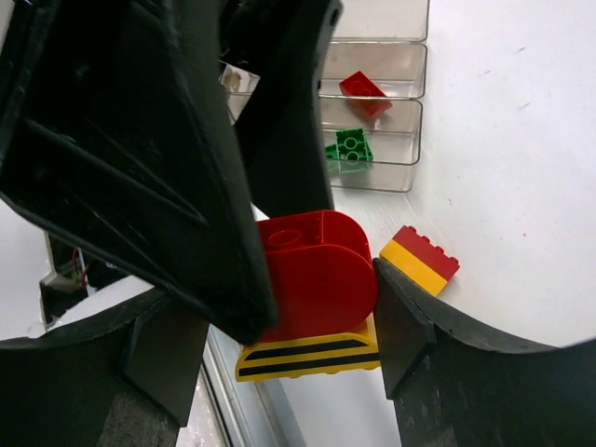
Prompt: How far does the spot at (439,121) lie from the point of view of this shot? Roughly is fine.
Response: Close to 43 centimeters.

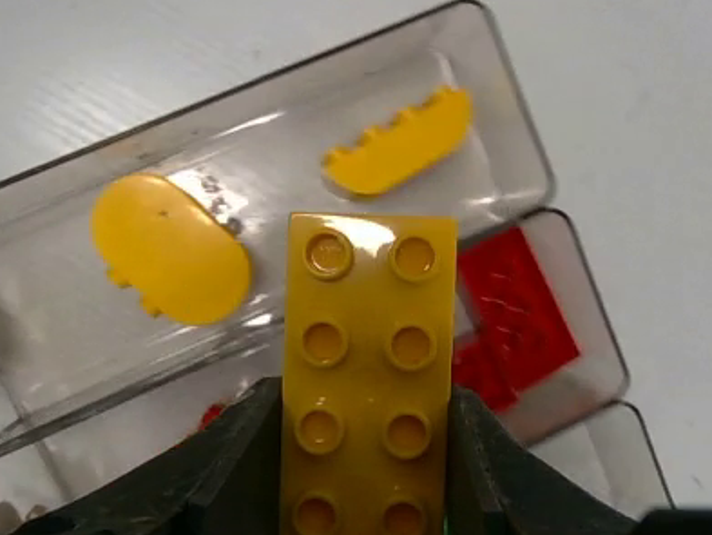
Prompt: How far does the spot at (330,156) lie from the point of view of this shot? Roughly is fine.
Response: Close to 28 centimeters.

